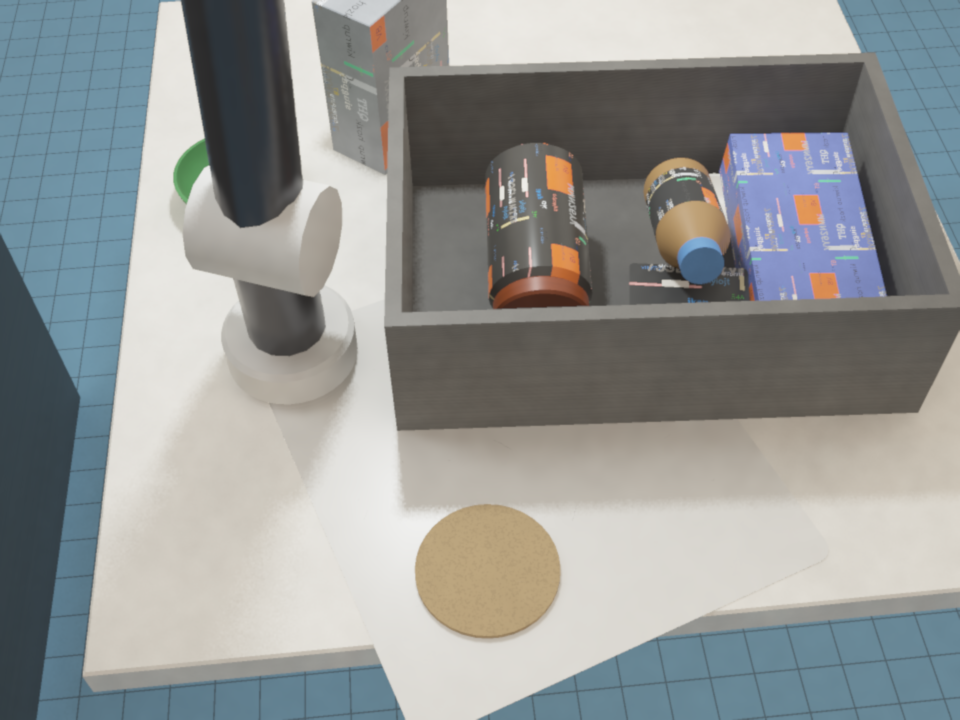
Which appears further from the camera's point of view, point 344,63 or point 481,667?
point 344,63

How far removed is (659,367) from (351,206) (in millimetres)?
328

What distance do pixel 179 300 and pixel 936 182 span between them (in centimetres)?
142.5

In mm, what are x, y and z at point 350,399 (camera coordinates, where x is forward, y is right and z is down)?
(862, -96, 29)

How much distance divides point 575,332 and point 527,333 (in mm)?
31

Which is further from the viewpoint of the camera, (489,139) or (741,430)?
(489,139)

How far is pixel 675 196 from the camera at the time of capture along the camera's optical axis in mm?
833

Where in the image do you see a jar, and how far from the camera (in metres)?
[536, 229], 0.830 metres

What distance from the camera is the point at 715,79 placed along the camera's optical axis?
0.913 m

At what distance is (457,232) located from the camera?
3.149 ft

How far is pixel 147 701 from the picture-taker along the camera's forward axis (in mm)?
1398

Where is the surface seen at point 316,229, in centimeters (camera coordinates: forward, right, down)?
(75.7, -10.6, -8.5)

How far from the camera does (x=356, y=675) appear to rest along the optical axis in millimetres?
1415

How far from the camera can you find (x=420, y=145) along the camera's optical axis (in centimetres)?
95.7

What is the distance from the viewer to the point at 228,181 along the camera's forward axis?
2.361 ft

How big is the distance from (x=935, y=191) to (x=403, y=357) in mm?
1409

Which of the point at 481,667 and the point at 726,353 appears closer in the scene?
the point at 481,667

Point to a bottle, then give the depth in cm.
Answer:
(687, 219), 81.2 cm

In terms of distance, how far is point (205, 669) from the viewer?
74.6 cm
